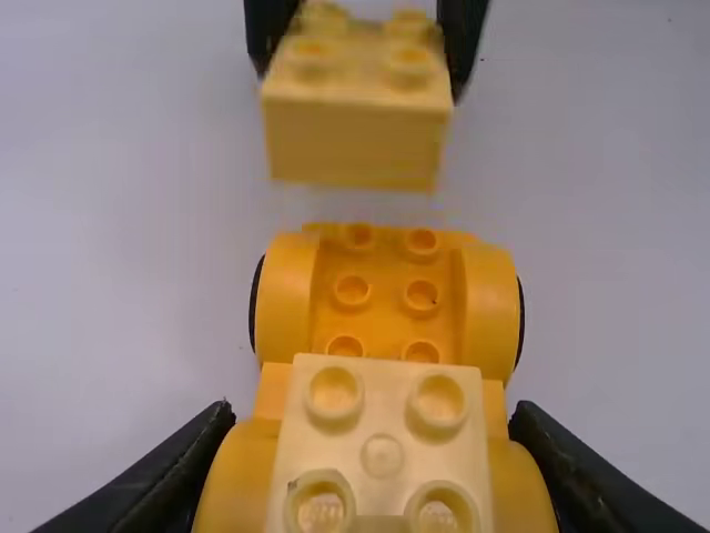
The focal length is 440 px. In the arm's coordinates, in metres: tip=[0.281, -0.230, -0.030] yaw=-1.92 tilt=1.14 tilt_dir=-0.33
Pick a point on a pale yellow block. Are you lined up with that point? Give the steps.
Pale yellow block: at (383, 428)
Where the gripper would land if lowered vertically: (366, 428)
Error right in the image ≈ 0.005 m
Error up in the image ≈ -0.010 m
Image right, in the arm's axes = (cos(yaw), sin(yaw)) = (cos(-1.92), sin(-1.92)) = (-0.342, -0.940)
Image up, in the arm's axes = (-sin(yaw), cos(yaw)) = (0.940, -0.342)
Move = error right * image right + error up * image up = 0.005 * (-0.342, -0.940) + (-0.010) * (0.940, -0.342) = (-0.011, -0.001) m
Goal = tip + move = (0.281, -0.230) + (-0.011, -0.001) = (0.270, -0.231) m
Distance to move = sqrt((-0.011)^2 + (-0.001)^2) = 0.011 m
Lined up (within 0.02 m)? 0.011 < 0.02, so yes
